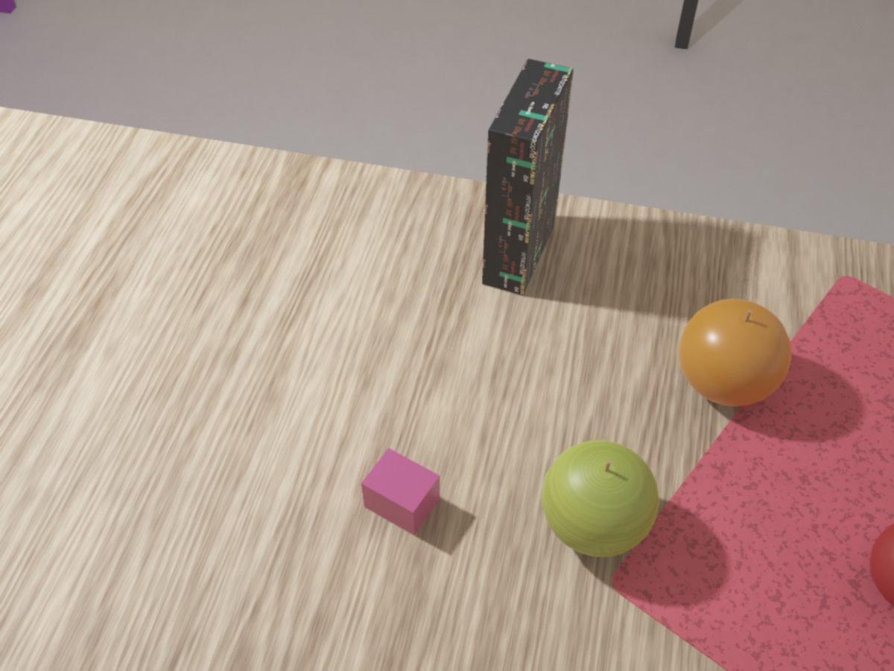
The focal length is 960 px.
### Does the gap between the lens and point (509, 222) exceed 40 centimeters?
Yes.

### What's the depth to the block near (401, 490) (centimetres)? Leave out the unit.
64.7

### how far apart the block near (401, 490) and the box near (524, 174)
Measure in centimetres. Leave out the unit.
24.4

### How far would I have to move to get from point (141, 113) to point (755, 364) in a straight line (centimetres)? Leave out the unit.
203.6

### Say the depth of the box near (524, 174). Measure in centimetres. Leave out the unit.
69.9

